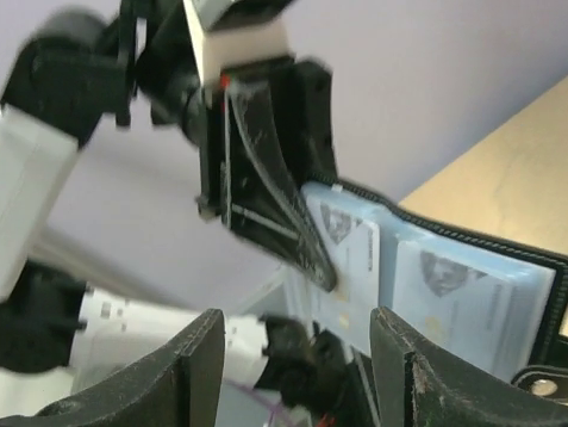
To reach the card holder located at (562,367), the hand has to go right.
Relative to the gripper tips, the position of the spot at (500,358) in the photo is lower.
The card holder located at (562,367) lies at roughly 188 mm from the camera.
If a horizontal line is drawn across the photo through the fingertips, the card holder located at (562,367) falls below it.
